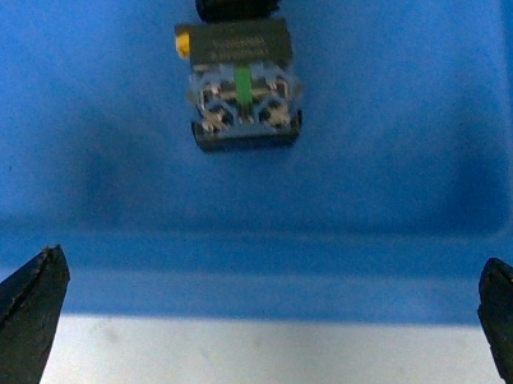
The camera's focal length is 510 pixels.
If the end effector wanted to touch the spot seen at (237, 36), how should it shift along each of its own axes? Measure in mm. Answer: left 2 / up 15 / forward 91
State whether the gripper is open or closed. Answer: It is open.
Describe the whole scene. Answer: A blue tray sits on a pale surface, seen from above. A small dark blocky object with a green strip and a yellow corner lies in it, with another black item partly cut off at the top edge. Two dark gripper fingers show at the lower left and right sides.
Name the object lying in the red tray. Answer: The tray is blue, not red, and a small dark blocky object with a green strip is in it.
